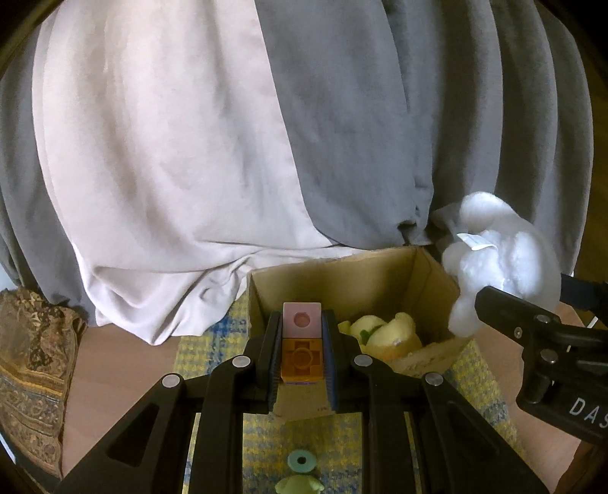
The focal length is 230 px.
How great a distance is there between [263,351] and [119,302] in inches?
14.35

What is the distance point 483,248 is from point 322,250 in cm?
36.3

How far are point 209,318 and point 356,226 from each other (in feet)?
1.013

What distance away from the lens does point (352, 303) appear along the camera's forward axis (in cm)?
33.4

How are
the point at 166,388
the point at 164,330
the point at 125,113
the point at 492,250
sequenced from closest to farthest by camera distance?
the point at 166,388, the point at 492,250, the point at 125,113, the point at 164,330

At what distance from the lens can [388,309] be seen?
0.361 metres

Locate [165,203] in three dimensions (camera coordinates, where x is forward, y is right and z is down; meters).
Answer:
(0.304, -0.206, -0.082)

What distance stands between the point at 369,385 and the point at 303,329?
2.13 inches

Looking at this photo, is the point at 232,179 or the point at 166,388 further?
the point at 232,179

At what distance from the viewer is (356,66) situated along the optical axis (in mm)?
208

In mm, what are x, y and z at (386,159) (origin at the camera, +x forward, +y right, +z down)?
(284, 116, -134)

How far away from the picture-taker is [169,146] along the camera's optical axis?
250 mm

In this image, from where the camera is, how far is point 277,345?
0.291ft

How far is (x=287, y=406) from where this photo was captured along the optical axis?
199 mm

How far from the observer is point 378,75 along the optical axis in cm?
20.9

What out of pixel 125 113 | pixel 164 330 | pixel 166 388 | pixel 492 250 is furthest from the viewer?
pixel 164 330

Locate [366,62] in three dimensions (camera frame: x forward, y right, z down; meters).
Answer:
(0.201, 0.079, -0.236)

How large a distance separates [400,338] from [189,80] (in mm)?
377

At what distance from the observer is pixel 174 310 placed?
14.52 inches

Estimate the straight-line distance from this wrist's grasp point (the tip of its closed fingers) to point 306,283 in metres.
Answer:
0.166

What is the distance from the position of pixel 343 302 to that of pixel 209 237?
0.765ft

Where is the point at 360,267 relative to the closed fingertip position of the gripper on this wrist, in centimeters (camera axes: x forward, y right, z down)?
(16.5, 7.6, -2.2)

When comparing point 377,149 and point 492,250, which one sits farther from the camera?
point 377,149

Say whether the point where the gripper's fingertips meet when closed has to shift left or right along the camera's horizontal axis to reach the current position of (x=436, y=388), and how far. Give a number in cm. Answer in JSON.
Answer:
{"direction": "right", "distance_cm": 4.2}

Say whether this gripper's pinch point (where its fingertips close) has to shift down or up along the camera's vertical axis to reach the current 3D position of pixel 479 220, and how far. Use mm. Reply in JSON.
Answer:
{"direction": "up", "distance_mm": 63}

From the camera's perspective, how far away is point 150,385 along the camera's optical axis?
29.3cm
